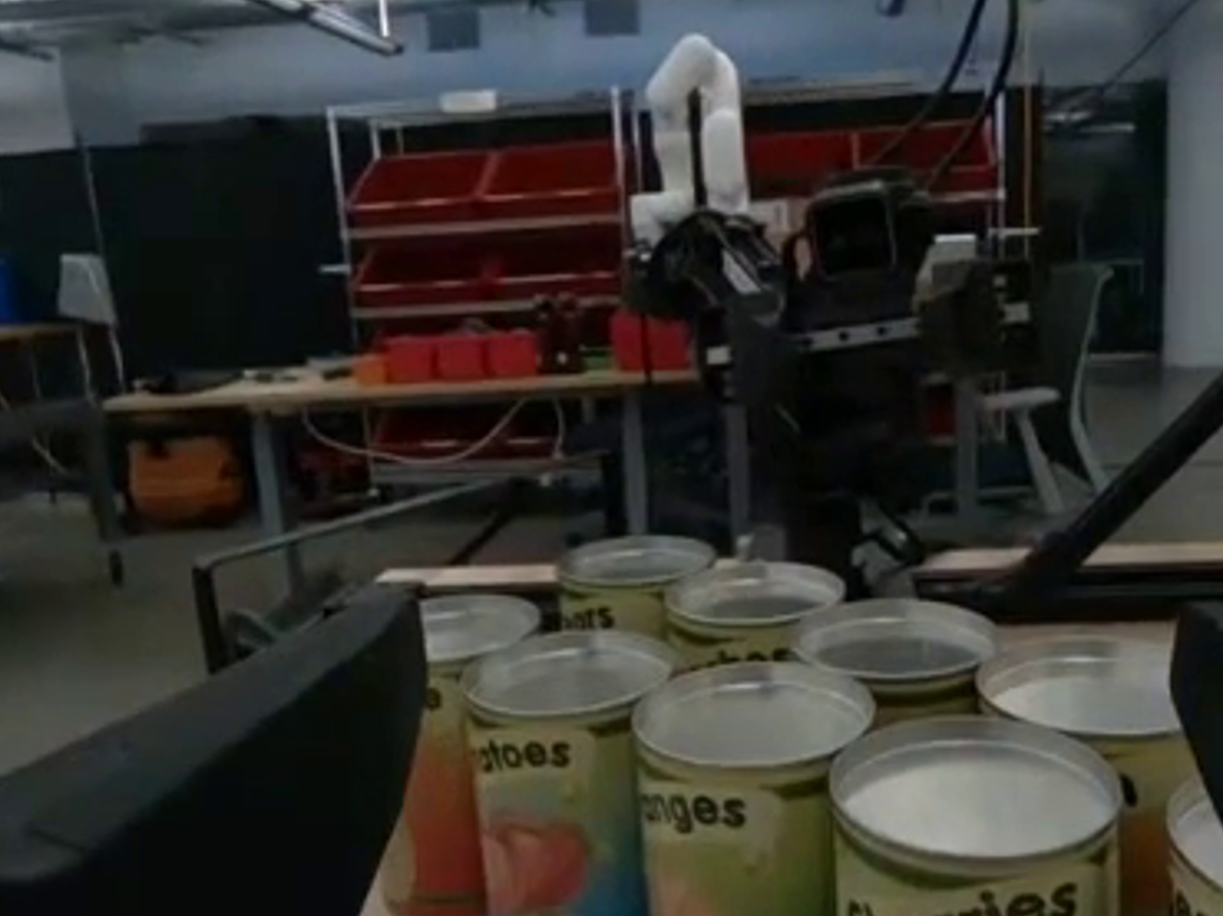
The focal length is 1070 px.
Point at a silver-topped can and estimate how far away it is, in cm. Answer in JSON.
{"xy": [913, 646], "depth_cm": 33.2}
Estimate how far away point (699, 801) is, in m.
0.27
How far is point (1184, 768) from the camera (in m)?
0.27
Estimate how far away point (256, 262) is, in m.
4.25
